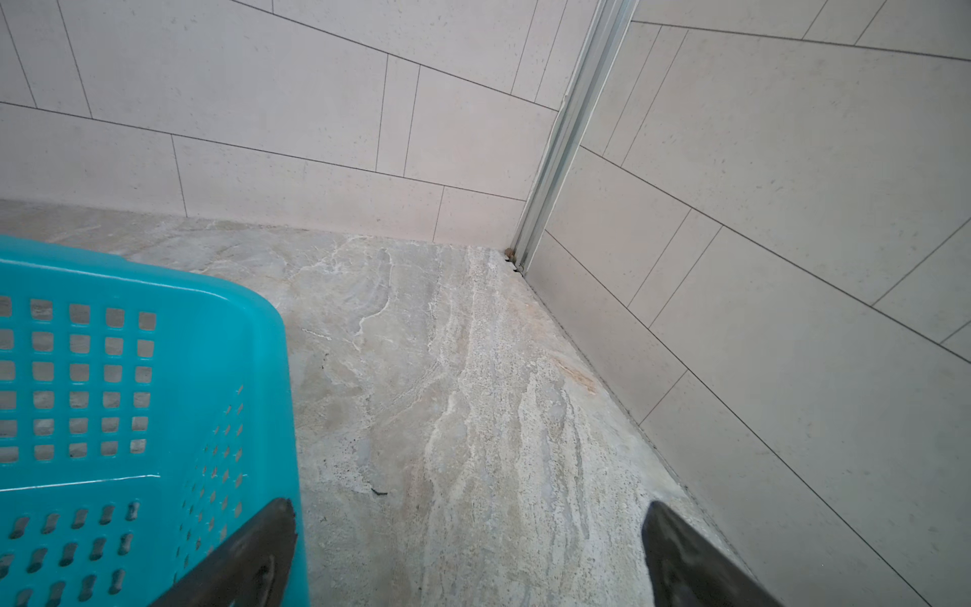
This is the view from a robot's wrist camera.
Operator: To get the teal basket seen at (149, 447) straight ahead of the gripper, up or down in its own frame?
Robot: down
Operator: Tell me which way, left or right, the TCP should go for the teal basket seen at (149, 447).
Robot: left
